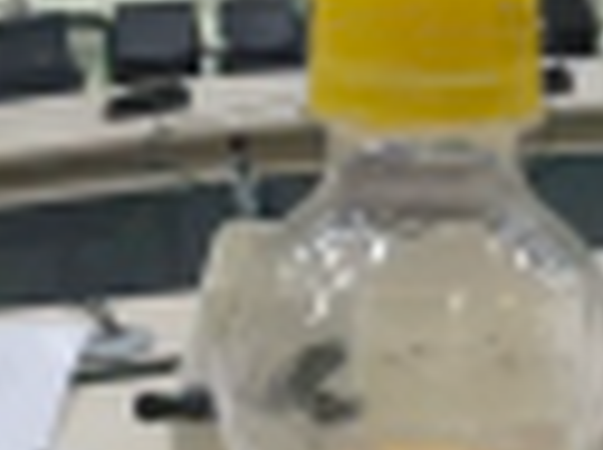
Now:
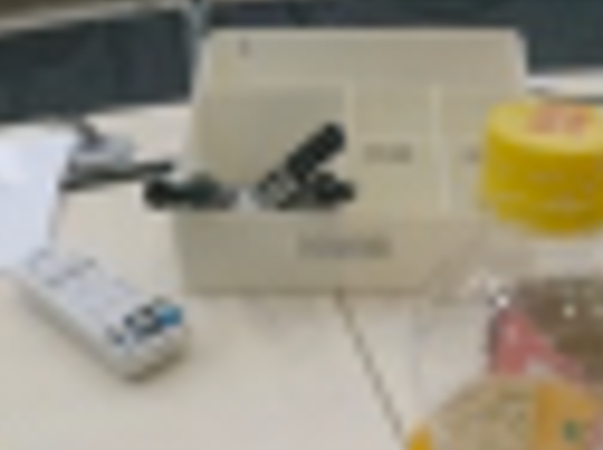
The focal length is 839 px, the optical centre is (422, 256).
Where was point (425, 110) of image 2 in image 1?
[445, 309]
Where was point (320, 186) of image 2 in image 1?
[321, 402]
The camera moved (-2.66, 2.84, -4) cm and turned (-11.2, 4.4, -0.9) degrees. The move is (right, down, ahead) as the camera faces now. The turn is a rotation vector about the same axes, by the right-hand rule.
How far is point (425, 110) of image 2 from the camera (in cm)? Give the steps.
Same point in image 1: (445, 309)
Lens distortion: small
With the camera's turn undone = (445, 309) rotated by (11.2, -4.4, 0.9) degrees = (381, 144)
Shift in x = 381 - 425 = -44 px
Pixels from centre = 381 - 422 = -41 px
Depth = (focal length * move right - pixels from centre * move ahead) / shift = (839 * (-2.66) - (-41) * (-4)) / (-44) = (-2231.74 - 164) / (-44) = -2395.74 / (-44) = 54.4 cm
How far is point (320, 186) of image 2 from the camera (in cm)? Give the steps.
Same point in image 1: (321, 402)
Lens distortion: small
With the camera's turn undone = (321, 402) rotated by (11.2, -4.4, 0.9) degrees = (256, 235)
Shift in x = 256 - 320 = -64 px
Pixels from centre = 256 - 422 = -166 px
Depth = (focal length * move right - pixels from centre * move ahead) / shift = (839 * (-2.66) - (-166) * (-4)) / (-64) = (-2231.74 - 664) / (-64) = -2895.74 / (-64) = 45.2 cm
